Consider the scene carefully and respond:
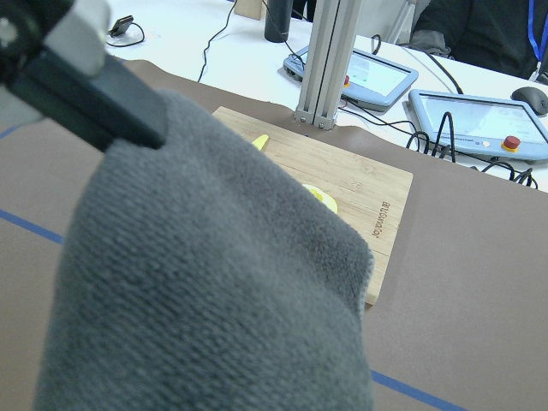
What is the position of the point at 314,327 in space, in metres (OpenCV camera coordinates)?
(0.014, 0.042, 0.135)

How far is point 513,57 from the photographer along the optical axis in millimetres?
1270

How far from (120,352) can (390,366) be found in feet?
1.13

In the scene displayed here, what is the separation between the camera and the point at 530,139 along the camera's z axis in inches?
33.91

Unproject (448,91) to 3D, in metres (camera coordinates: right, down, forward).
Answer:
(0.458, -0.299, 1.046)

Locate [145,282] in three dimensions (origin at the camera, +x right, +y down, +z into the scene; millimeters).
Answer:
(-37, 22, 113)

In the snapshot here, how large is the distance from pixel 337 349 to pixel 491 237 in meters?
0.48

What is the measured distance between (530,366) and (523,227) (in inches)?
8.55

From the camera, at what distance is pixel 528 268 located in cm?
50.3

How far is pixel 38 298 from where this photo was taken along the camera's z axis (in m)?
0.40

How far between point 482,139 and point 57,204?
801mm

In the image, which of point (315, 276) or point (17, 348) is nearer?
point (315, 276)

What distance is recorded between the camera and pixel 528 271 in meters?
0.50

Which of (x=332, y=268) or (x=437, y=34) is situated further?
(x=437, y=34)

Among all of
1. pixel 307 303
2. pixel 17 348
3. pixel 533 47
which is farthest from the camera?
pixel 533 47

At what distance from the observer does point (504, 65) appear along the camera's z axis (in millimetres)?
1293

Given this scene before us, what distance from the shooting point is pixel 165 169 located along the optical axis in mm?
132

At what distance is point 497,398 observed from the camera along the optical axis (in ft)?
1.25

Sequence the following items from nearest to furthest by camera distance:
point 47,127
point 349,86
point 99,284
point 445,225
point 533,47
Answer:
point 99,284 < point 445,225 < point 47,127 < point 349,86 < point 533,47

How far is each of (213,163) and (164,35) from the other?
1.08 meters

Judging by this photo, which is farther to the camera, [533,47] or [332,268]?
[533,47]

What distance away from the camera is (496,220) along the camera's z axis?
0.56m

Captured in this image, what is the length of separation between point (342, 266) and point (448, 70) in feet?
3.78
